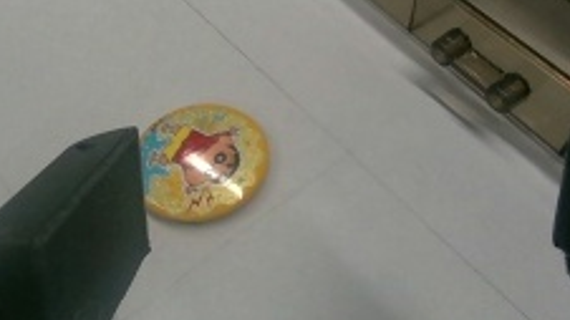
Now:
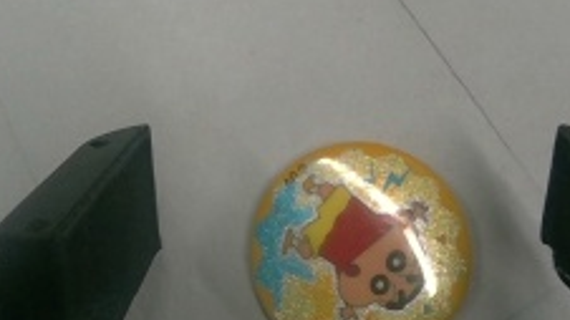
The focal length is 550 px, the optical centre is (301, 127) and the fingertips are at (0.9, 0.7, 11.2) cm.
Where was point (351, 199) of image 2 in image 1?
[191, 131]
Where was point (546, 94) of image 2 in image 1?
[314, 70]
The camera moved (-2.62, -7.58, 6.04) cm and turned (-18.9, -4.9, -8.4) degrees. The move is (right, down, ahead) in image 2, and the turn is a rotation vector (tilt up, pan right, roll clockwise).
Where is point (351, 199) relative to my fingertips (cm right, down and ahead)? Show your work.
Same point in image 1: (191, 131)
Lens distortion: small
Without the rotation = (191, 131) rotated by (18.9, 4.9, 8.4) degrees = (249, -69)
Disparity in y = -69 − 199 = -268 px
Pixels from centre = -69 − 127 = -196 px
Depth = (focal length × move down − pixels from centre × move ahead) / disparity = (550 × (-7.58) − (-196) × 6.04) / (-268) = (-4169 − (-1183.84)) / (-268) = -2985.16 / (-268) = 11.1 cm
Right of the camera = (x − centre x) × depth / focal length = (351 − 301) × 11.1 / 550 = 1.0 cm
Down from the camera = (y − centre y) × depth / focal length = (199 − 127) × 11.1 / 550 = 1.5 cm
From the fingertips = (right, down, depth) − fingertips = (1.0, 1.5, 11.1) − (0.9, 0.7, 11.2) = (0.1, 0.8, -0.1) cm
Between the fingers? yes
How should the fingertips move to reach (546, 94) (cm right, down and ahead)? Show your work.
Same point in image 1: (314, 70)
Lens distortion: small
Without the rotation = (314, 70) rotated by (18.9, 4.9, 8.4) degrees = (388, -121)
Disparity in y = -121 − 94 = -215 px
Pixels from centre = -121 − 127 = -248 px
Depth = (focal length × move down − pixels from centre × move ahead) / disparity = (550 × (-7.58) − (-248) × 6.04) / (-215) = (-4169 − (-1497.92)) / (-215) = -2671.08 / (-215) = 12.4 cm
Right of the camera = (x − centre x) × depth / focal length = (546 − 301) × 12.4 / 550 = 5.5 cm
Down from the camera = (y − centre y) × depth / focal length = (94 − 127) × 12.4 / 550 = -0.7 cm
From the fingertips = (right, down, depth) − fingertips = (5.5, -0.7, 12.4) − (0.9, 0.7, 11.2) = (4.6, -1.4, 1.2) cm
Between the fingers? no
